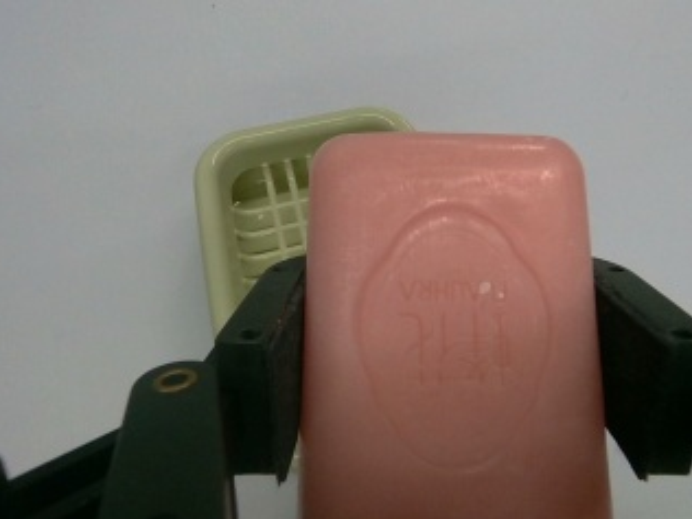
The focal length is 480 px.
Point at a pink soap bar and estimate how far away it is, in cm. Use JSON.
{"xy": [454, 421], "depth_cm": 7.7}
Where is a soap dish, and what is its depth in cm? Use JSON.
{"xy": [250, 169], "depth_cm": 18.8}
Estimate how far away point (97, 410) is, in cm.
17.3
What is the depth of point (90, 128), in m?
0.216
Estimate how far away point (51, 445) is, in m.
0.168
